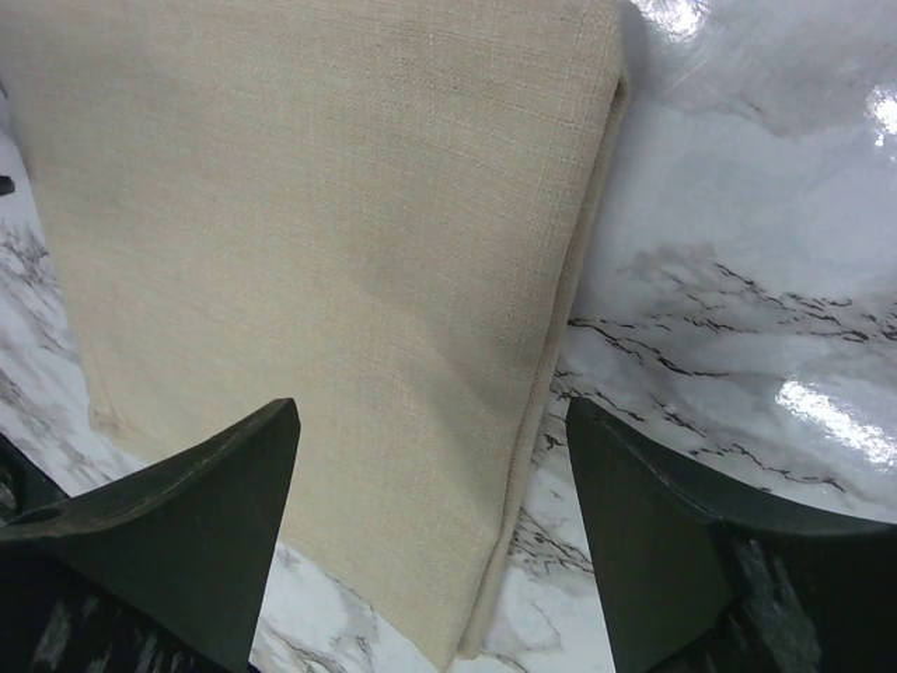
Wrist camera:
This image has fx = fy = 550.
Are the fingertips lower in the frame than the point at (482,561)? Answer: No.
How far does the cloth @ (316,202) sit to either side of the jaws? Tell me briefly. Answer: From here, 0.038 metres left.
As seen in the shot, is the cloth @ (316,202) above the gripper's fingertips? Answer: Yes.
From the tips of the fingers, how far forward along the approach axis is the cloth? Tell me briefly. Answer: 0.071 metres along the approach axis.
